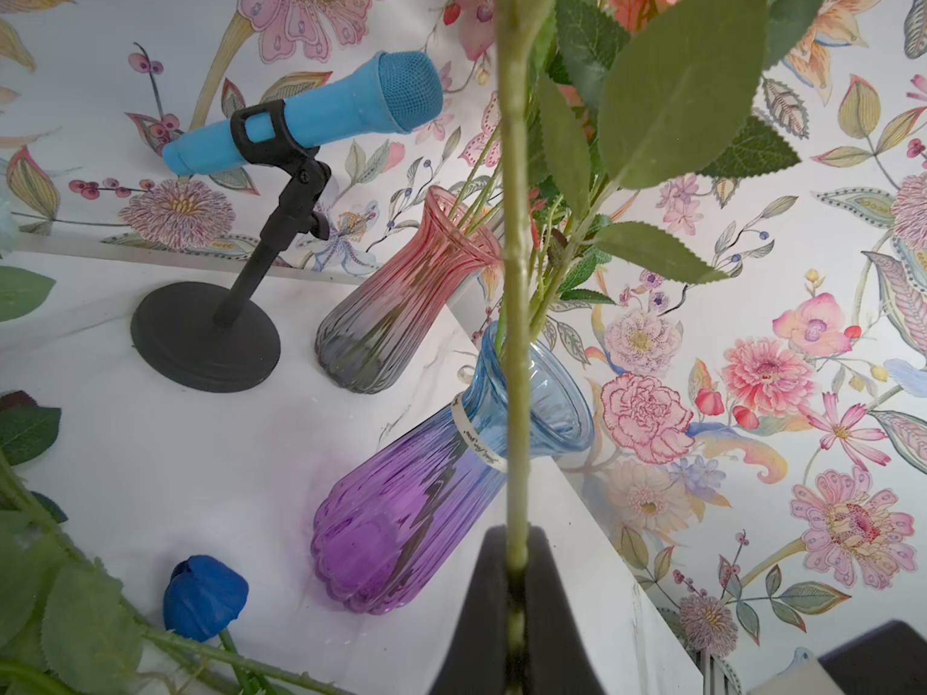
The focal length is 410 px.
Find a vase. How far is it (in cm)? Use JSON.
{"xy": [371, 332], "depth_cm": 43.0}
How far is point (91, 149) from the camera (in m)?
0.321
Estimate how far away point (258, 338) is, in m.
0.390
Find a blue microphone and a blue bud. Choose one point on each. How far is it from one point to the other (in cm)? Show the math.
Blue microphone: pixel (387, 97), depth ≈ 26.9 cm
Blue bud: pixel (205, 595), depth ≈ 22.7 cm
Difference in the image plane ≈ 29.5 cm
Depth difference = 26.9 - 22.7 = 4.2 cm
Straight-line distance = sqrt(difference in the image plane^2 + depth difference^2) = sqrt(29.5^2 + 4.2^2) = 29.8 cm
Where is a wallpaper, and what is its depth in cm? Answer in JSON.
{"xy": [844, 405], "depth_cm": 57.8}
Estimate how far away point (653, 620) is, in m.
0.589
